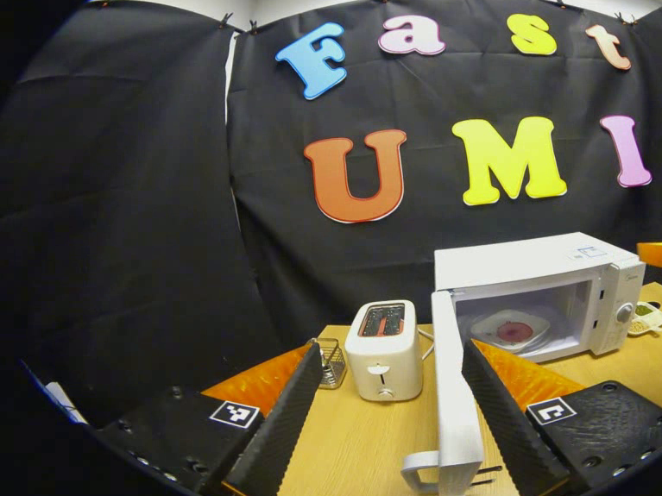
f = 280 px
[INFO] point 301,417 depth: 0.104 m
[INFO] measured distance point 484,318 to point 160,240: 0.831 m
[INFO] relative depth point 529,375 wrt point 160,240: -0.555 m
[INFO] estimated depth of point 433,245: 0.733 m
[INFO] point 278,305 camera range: 0.885 m
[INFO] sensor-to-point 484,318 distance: 0.536 m
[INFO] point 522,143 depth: 0.610 m
